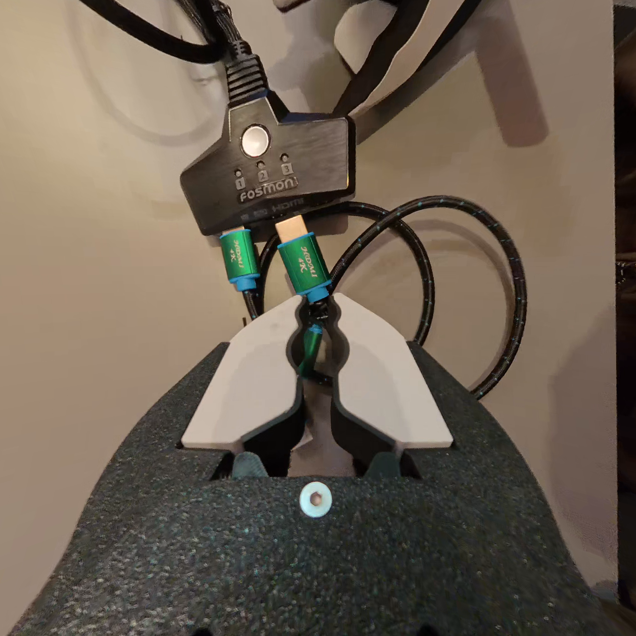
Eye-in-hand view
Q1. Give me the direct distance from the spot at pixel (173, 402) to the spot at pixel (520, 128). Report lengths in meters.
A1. 0.267 m

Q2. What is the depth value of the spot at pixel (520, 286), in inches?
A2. 6.7 in

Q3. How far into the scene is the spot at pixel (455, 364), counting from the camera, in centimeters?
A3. 18.3 cm

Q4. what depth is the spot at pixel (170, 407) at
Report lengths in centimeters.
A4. 7.2 cm

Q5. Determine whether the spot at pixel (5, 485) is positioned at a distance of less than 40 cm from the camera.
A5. Yes

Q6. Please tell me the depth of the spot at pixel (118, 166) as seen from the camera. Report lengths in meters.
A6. 0.160 m

